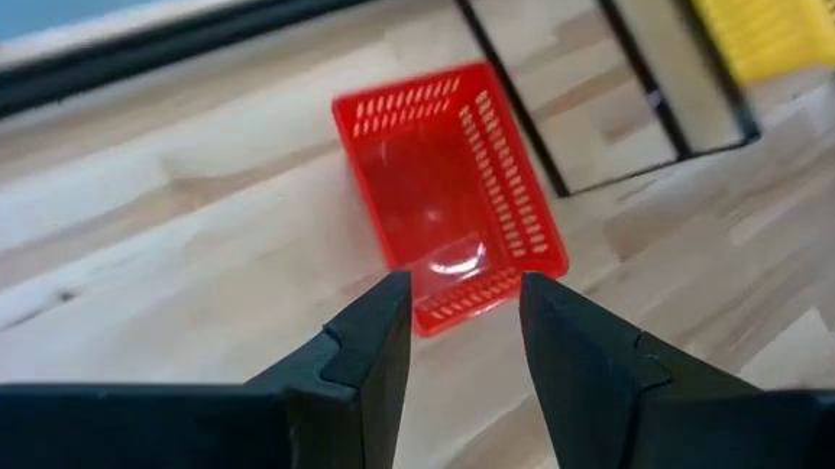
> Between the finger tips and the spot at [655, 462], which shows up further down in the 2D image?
the spot at [655, 462]
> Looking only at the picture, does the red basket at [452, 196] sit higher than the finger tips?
yes
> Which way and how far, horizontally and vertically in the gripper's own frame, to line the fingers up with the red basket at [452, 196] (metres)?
0.004 right, 0.053 down
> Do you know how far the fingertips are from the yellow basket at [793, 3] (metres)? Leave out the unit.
0.202
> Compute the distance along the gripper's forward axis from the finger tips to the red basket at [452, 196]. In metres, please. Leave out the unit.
0.239
